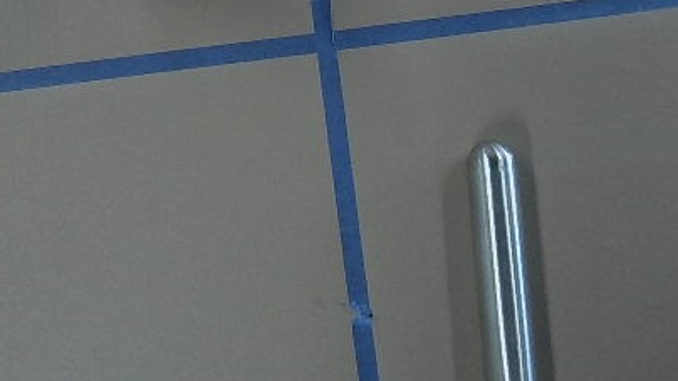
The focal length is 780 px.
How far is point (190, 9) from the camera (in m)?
0.384
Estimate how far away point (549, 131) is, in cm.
38.9
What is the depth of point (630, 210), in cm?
39.0
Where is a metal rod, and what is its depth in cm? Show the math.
Position in the image: (495, 178)
Endpoints: (482, 314), (530, 310)
Size in pixels = sqrt((530 - 482)^2 + (314 - 310)^2) = 48 px
Physical size: about 2.3 cm
Distance from the camera = focal length * physical size / size in pixels = 780 * 2.3 / 48 = 37.4 cm
